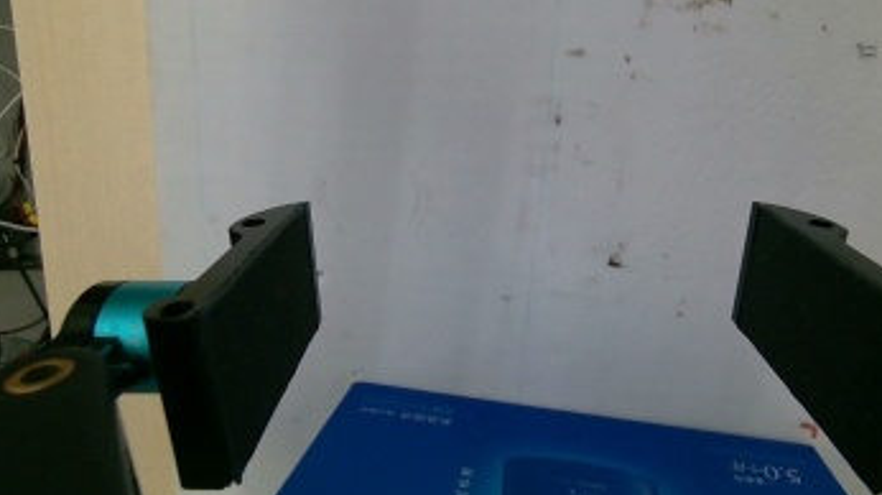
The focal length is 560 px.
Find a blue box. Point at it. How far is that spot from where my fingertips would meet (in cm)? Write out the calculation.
Where the fingertips would meet: pixel (526, 258), depth ~ 11.4 cm
Blue box: pixel (421, 460), depth ~ 24.7 cm
Forward = object depth - fingertip depth = 24.7 - 11.4 = 13.3 cm
Right of the fingertips ~ -3.5 cm
Down from the fingertips ~ 9.9 cm
Distance = sqrt(forward**2 + right**2 + down**2) = sqrt(13.3**2 + (-3.5)**2 + 9.9**2) = 16.9 cm
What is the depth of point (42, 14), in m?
0.30
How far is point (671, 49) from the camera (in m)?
0.25
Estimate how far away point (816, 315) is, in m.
0.08
